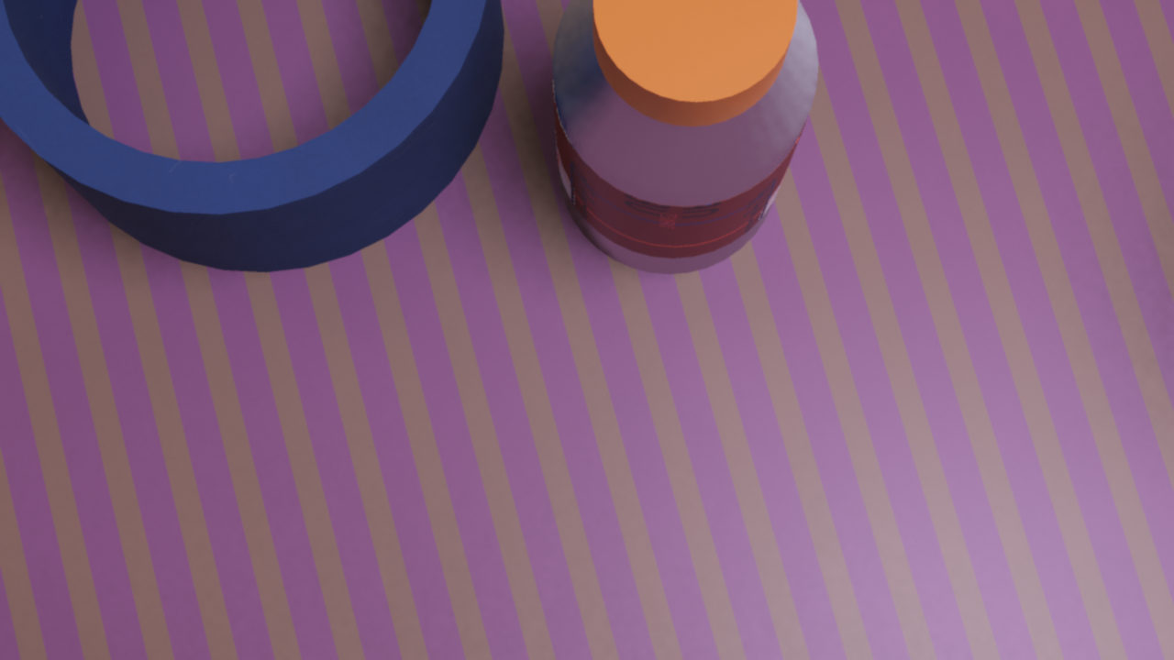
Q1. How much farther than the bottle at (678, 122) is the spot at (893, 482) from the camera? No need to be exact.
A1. 7 centimetres

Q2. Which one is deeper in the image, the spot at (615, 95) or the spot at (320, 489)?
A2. the spot at (320, 489)

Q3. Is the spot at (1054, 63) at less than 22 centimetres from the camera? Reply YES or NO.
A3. NO

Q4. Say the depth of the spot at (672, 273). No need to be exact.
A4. 37 centimetres

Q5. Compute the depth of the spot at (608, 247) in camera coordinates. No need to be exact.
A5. 37 centimetres

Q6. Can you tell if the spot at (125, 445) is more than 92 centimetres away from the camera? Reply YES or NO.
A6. NO

